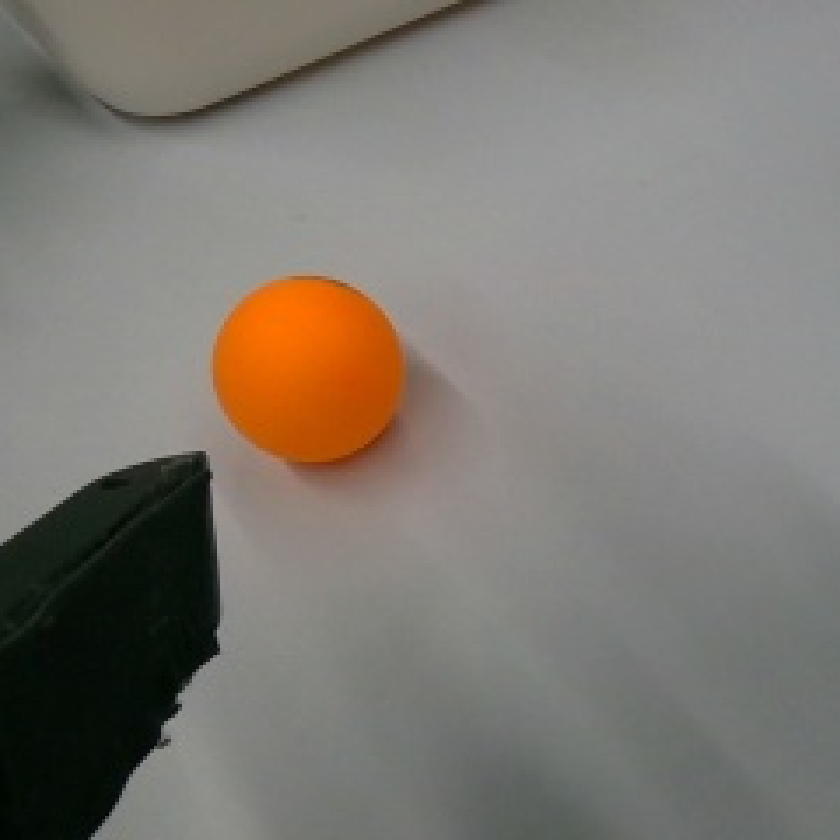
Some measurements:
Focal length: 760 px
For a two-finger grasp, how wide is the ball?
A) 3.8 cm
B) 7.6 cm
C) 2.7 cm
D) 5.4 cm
A
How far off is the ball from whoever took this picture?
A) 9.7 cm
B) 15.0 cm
B
